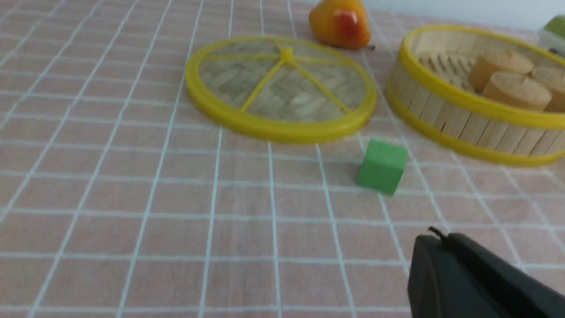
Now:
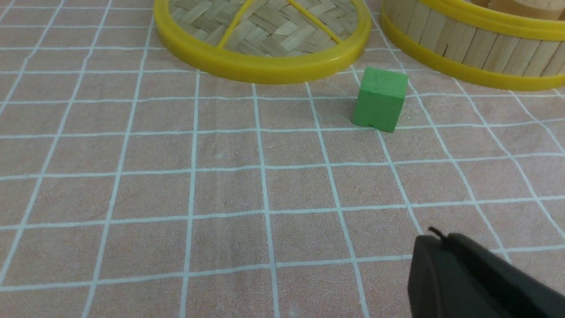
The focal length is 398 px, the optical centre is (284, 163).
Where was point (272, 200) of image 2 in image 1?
[281, 248]
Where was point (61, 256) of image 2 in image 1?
[90, 286]
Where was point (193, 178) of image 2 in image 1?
[212, 224]
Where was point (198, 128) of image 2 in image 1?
[218, 179]
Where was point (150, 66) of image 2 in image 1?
[179, 120]
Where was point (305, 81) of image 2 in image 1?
[316, 143]
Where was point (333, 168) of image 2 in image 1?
[337, 223]
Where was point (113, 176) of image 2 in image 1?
[141, 217]
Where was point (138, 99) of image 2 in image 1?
[167, 149]
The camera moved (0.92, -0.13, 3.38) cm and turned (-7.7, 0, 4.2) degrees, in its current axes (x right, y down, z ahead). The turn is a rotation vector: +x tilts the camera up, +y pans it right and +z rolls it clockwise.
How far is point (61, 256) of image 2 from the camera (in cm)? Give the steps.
In image 1: (90, 286)
Lens distortion: small
With the camera's turn undone = (90, 286) rotated by (7.7, 0, -4.2) degrees = (104, 243)
Disparity in x = 104 - 61 = 43 px
Pixels from centre = 104 - 284 = -180 px
Depth = (focal length * move right - pixels from centre * move ahead) / disparity = (398 * 0.92 - (-180) * 3.38) / 43 = (366.16 - (-608.4)) / 43 = 974.56 / 43 = 22.7 cm
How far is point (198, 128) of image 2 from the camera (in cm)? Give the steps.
In image 1: (218, 179)
Lens distortion: small
With the camera's turn undone = (218, 179) rotated by (7.7, 0, -4.2) degrees = (217, 130)
Disparity in x = 217 - 198 = 19 px
Pixels from centre = 217 - 284 = -67 px
Depth = (focal length * move right - pixels from centre * move ahead) / disparity = (398 * 0.92 - (-67) * 3.38) / 19 = (366.16 - (-226.46)) / 19 = 592.62 / 19 = 31.2 cm
